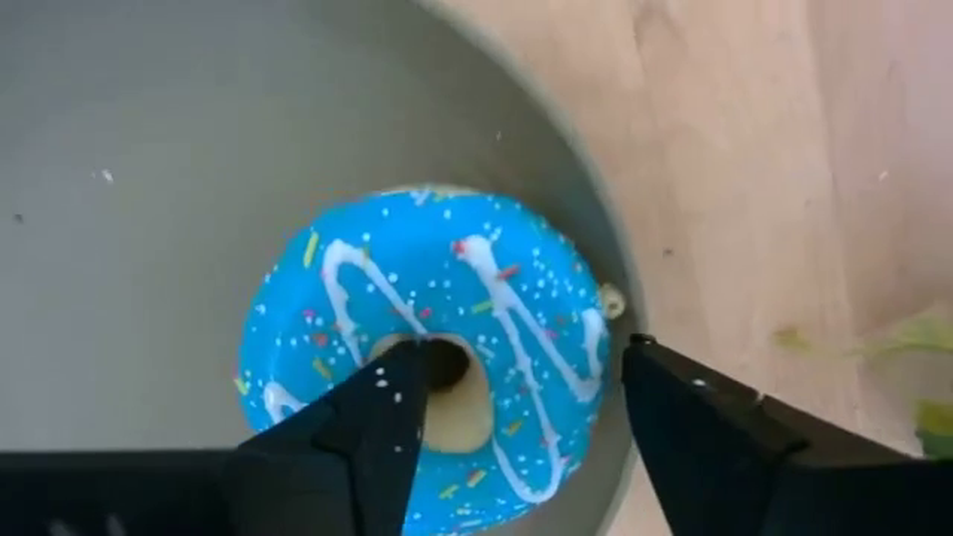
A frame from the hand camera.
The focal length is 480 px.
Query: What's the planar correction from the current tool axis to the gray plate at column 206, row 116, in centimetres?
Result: Left by 7 centimetres, up by 5 centimetres.
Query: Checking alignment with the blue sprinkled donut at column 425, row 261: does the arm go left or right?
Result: Left.
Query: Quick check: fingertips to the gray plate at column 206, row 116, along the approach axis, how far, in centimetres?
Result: Around 2 centimetres.
